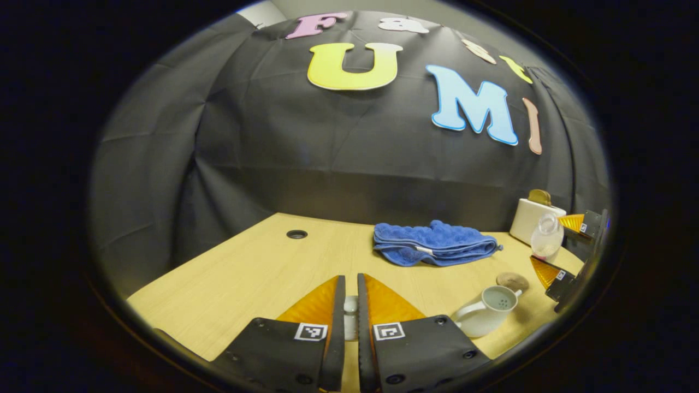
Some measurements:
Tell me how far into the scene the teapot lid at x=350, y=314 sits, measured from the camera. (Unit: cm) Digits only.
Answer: 8.6
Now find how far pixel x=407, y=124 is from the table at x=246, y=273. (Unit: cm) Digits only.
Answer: 60.0
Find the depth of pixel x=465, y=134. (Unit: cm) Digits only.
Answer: 44.7
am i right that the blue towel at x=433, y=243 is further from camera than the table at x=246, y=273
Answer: Yes.
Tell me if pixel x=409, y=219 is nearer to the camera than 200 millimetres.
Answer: No.
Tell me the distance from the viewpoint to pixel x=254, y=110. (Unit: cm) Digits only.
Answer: 46.2
